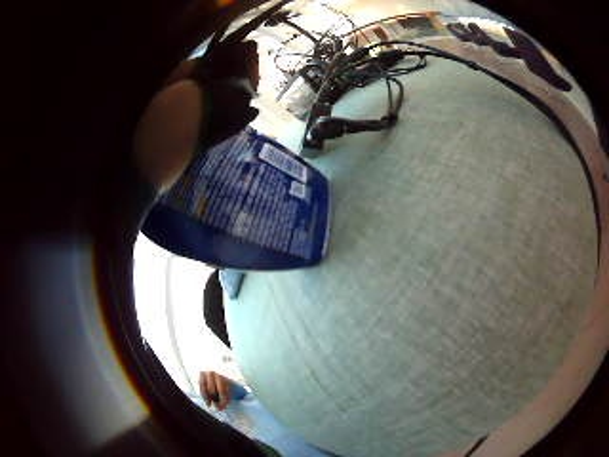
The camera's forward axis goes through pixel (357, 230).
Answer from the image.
Tell me how far into the scene the spot at x=275, y=259 sits, measured from the camera. Answer in inches. Just the number.

3.1

Is the spot at x=337, y=244 further away from the camera than the spot at x=246, y=318? Answer yes or no.

No

Report the point-to-point distance between the spot at x=288, y=307 and the spot at x=392, y=195. Answer in inches. Just the number.

4.6

